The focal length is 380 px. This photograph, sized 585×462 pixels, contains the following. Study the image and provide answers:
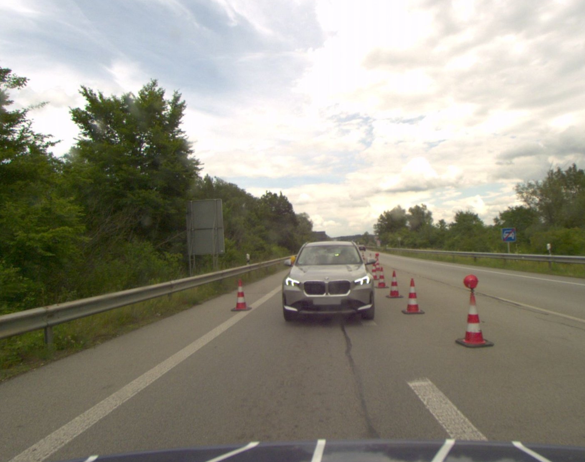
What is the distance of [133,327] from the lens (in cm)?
821

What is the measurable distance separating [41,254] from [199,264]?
1010 centimetres

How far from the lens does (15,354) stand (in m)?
5.81

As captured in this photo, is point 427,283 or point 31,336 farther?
point 427,283

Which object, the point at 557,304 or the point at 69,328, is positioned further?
the point at 557,304

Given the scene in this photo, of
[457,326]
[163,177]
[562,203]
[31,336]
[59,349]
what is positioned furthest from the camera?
[562,203]

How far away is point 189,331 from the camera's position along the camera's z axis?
25.5 feet

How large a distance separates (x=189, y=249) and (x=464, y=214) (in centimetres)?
5430

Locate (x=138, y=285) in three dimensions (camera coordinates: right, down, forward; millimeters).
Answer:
(-5108, 1858, 13198)

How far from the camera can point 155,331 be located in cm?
795

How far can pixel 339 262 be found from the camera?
9.04 m

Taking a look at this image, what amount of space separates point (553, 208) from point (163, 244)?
44.5 m

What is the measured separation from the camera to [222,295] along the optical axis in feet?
42.6

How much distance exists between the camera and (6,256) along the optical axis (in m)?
8.38

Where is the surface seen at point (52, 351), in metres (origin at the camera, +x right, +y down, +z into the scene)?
(-3.66, 1.87, 6.08)

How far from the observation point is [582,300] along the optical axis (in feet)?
30.6

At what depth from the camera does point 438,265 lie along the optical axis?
25.0 meters

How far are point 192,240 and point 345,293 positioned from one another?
11883mm

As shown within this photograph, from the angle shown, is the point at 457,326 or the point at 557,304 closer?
the point at 457,326

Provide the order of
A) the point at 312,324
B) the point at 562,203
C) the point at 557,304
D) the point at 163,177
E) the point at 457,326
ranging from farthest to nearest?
the point at 562,203, the point at 163,177, the point at 557,304, the point at 312,324, the point at 457,326

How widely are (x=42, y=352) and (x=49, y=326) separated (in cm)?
39

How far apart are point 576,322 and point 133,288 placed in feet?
41.0

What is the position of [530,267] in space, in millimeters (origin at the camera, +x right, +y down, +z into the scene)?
(13215, 2004, 19852)
